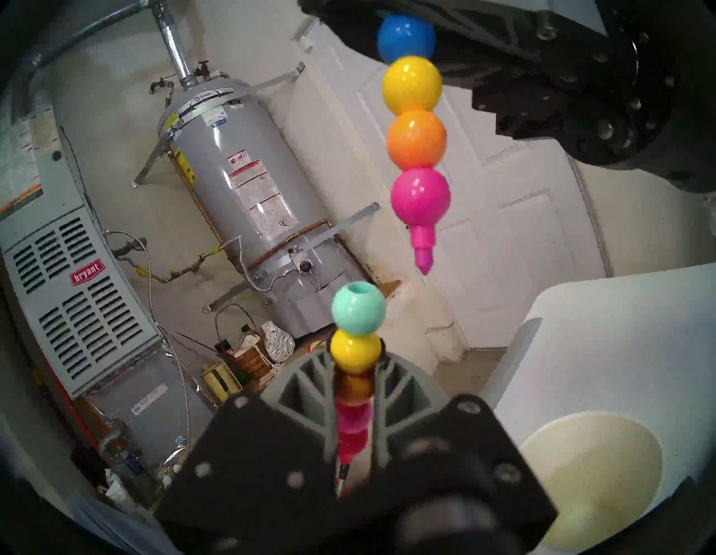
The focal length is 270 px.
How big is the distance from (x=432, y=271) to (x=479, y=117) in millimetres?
799

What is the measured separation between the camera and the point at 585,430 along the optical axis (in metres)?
0.137

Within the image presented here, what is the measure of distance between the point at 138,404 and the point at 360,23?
1228 millimetres

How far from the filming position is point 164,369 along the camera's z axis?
0.927 meters

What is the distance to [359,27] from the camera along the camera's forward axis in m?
0.075

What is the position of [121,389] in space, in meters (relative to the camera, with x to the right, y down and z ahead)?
(-0.833, 0.401, 0.817)

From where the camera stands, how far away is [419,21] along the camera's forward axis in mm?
67

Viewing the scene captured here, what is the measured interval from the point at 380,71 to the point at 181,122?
1.005 meters

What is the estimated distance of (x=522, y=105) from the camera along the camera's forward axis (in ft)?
0.308

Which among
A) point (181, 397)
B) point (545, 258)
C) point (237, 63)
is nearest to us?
point (181, 397)

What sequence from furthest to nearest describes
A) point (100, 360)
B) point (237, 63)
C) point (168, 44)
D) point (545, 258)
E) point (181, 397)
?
point (237, 63) > point (168, 44) > point (545, 258) > point (181, 397) > point (100, 360)

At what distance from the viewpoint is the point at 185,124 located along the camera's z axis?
1219mm

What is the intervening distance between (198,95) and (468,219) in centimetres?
146.9

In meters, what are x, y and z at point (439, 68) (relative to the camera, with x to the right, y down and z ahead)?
(0.028, -0.071, 0.084)

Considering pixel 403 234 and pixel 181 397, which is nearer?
pixel 181 397

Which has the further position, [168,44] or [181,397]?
[168,44]

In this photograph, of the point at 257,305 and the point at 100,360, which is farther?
the point at 257,305

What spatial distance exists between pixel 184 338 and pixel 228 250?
600 mm

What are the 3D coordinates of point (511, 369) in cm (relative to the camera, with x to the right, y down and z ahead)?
(21.6, 13.0, 35.6)

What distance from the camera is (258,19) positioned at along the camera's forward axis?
1309 millimetres

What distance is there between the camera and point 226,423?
0.236 ft

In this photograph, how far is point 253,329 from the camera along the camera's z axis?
156.4 cm

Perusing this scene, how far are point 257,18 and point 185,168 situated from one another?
100.3 cm
